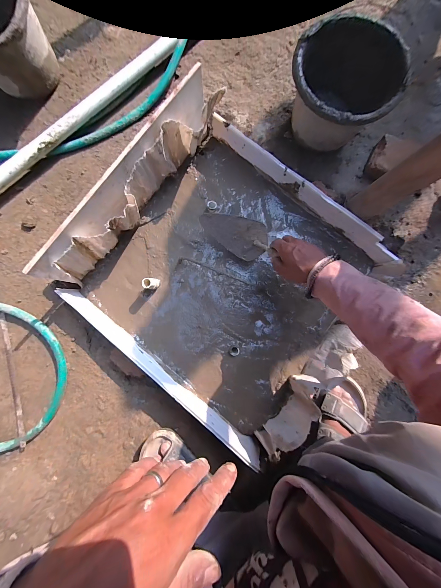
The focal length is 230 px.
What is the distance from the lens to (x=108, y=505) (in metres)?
0.163

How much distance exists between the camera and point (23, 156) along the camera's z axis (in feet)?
1.788

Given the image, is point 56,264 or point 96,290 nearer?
point 56,264

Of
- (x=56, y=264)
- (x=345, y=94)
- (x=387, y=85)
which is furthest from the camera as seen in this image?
(x=345, y=94)

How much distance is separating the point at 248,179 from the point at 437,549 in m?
0.641

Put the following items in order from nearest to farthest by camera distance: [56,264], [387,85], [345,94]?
[56,264] < [387,85] < [345,94]

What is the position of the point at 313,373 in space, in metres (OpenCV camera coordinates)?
(0.203, 0.175, 0.509)

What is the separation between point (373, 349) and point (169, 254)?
0.455 metres

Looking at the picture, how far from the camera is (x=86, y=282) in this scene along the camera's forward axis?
1.842ft

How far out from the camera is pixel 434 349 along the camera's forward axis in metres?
0.268

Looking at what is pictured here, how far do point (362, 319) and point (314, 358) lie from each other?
0.719 feet

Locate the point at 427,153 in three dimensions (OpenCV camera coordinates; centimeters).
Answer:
(33.8, -22.9, 38.0)

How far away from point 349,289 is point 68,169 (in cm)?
70.7

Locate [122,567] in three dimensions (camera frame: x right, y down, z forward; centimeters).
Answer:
(-5.6, 15.7, 13.4)

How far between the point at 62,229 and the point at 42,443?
467 mm

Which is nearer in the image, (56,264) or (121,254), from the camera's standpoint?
(56,264)

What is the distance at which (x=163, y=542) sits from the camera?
147 mm

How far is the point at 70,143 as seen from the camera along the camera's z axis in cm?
58.1

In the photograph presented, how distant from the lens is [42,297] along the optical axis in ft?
1.832

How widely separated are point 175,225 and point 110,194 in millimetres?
164

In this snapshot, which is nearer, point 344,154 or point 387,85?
point 387,85

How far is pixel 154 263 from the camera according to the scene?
570mm

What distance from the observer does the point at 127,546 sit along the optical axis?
5.51 inches
